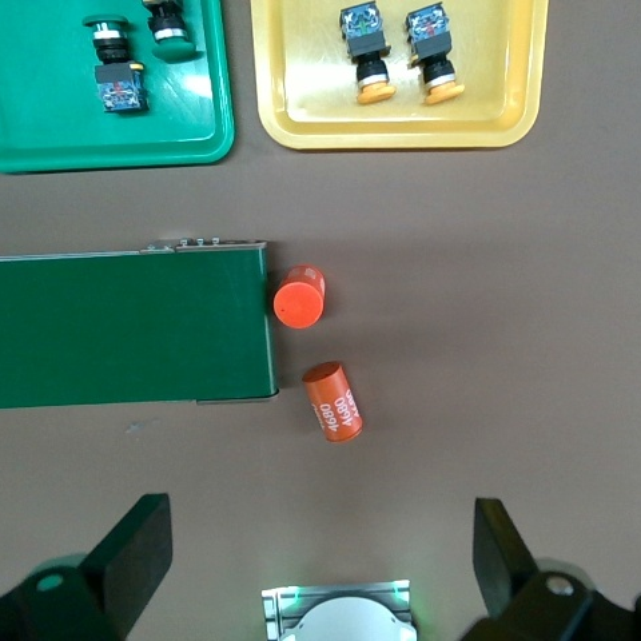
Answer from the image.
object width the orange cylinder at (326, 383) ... 44 mm
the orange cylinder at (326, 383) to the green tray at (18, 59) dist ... 430 mm
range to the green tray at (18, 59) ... 481 mm
